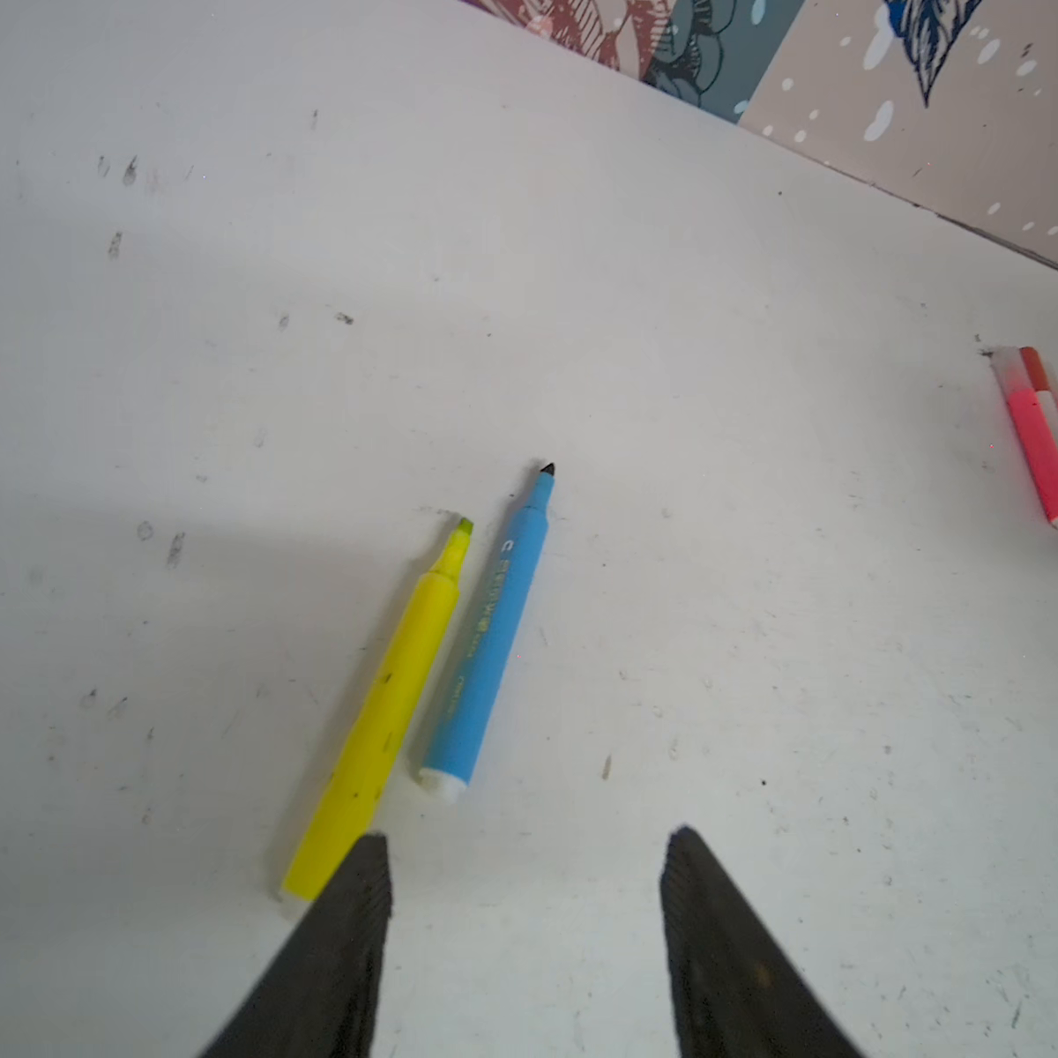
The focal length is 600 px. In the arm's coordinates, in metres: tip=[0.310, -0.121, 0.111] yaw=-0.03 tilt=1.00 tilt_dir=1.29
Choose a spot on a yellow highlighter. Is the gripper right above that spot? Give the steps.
Yellow highlighter: pixel (396, 689)
Where the gripper would land: (395, 860)
Gap right in the image ≈ -0.007 m
Gap up in the image ≈ 0.043 m
Image right, in the arm's axes = (cos(yaw), sin(yaw)) = (cos(-0.03), sin(-0.03)) = (1.000, -0.030)
Image up, in the arm's axes = (-sin(yaw), cos(yaw)) = (0.030, 1.000)
Move = gap right × image right + gap up × image up = -0.007 × (1.000, -0.030) + 0.043 × (0.030, 1.000) = (-0.006, 0.043) m
Target = tip + move = (0.310, -0.121) + (-0.006, 0.043) = (0.304, -0.078) m
Length of the move = √((-0.006)² + 0.043²) = 0.043 m
Lined up (within 0.02 m)? 0.043 ≥ 0.02, so no
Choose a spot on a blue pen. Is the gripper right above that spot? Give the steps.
Blue pen: pixel (449, 765)
Where the gripper would land: (395, 860)
Gap right in the image ≈ 0.011 m
Gap up in the image ≈ 0.023 m
Image right, in the arm's axes = (cos(yaw), sin(yaw)) = (cos(-0.03), sin(-0.03)) = (1.000, -0.030)
Image up, in the arm's axes = (-sin(yaw), cos(yaw)) = (0.030, 1.000)
Move = gap right × image right + gap up × image up = 0.011 × (1.000, -0.030) + 0.023 × (0.030, 1.000) = (0.012, 0.023) m
Target = tip + move = (0.310, -0.121) + (0.012, 0.023) = (0.322, -0.098) m
Length of the move = √(0.012² + 0.023²) = 0.026 m
Lined up (within 0.02 m)? 0.026 ≥ 0.02, so no
